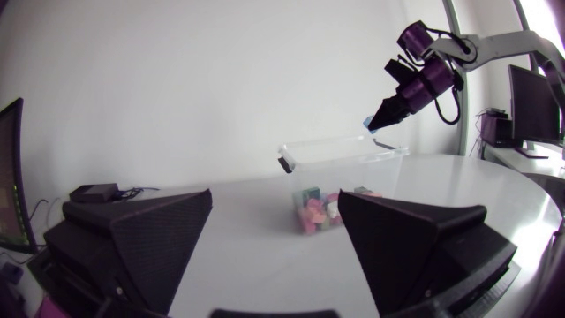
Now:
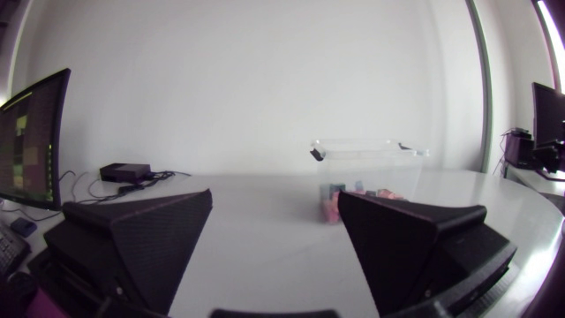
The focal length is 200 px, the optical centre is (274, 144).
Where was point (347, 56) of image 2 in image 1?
[311, 48]
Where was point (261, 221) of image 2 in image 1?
[237, 238]
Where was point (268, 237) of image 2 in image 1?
[246, 256]
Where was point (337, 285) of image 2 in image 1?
[326, 303]
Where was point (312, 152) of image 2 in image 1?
[280, 160]
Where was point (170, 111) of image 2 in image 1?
[130, 125]
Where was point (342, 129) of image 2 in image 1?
[310, 125]
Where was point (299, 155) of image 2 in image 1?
[268, 157]
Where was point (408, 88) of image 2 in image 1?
[377, 77]
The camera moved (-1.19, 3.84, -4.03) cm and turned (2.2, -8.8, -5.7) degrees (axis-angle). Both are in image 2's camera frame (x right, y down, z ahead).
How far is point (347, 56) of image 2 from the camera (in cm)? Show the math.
In image 1: (311, 48)
Lens distortion: too large to triangulate
Depth ≈ 74.8 cm
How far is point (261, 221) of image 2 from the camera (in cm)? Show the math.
In image 1: (237, 238)
Lens distortion: too large to triangulate
Depth ≈ 45.7 cm
